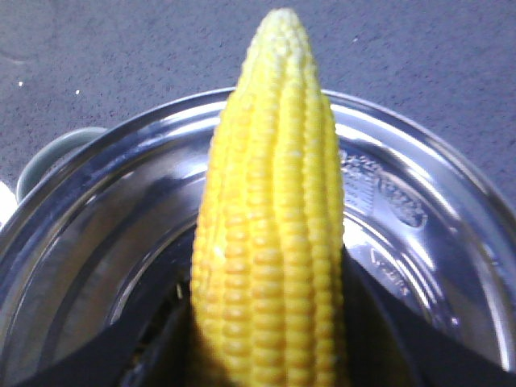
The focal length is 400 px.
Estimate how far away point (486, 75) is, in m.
0.368
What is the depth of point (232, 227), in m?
0.099
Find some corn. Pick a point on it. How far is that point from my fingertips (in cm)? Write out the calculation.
Where the fingertips would meet: pixel (265, 293), depth ≈ 11.7 cm
Corn: pixel (266, 285), depth ≈ 9.3 cm
Ahead = object depth - fingertip depth = 9.3 - 11.7 = -2.4 cm
Right of the fingertips ≈ 0.0 cm
Down from the fingertips ≈ -0.8 cm
Distance = √(ahead² + right² + down²) = √((-2.4)² + 0.0² + (-0.8)²) = 2.5 cm
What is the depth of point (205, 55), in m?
0.457
